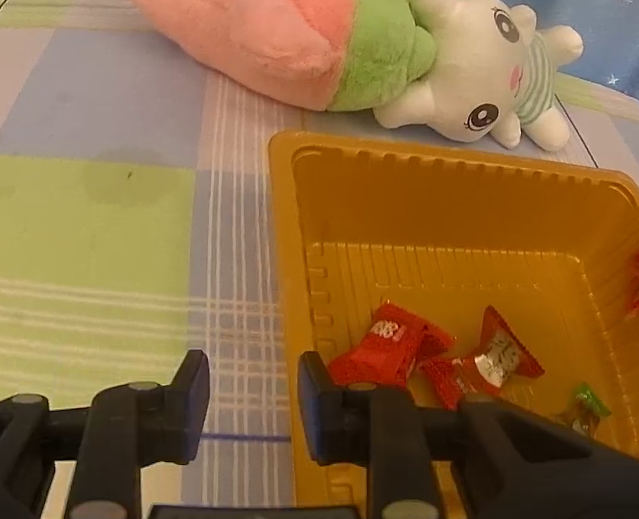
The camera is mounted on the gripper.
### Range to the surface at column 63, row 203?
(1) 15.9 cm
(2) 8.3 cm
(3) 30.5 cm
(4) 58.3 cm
3

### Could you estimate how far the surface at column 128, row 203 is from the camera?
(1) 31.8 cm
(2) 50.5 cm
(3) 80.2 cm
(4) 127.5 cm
1

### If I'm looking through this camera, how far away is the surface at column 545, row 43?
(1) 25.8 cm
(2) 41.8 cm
2

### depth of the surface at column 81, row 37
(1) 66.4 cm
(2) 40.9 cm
2

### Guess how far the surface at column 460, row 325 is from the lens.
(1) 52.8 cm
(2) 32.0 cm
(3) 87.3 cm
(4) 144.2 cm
2

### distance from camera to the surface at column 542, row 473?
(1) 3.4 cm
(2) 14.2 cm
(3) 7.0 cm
3

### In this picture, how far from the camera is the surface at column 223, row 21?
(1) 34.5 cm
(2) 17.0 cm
1

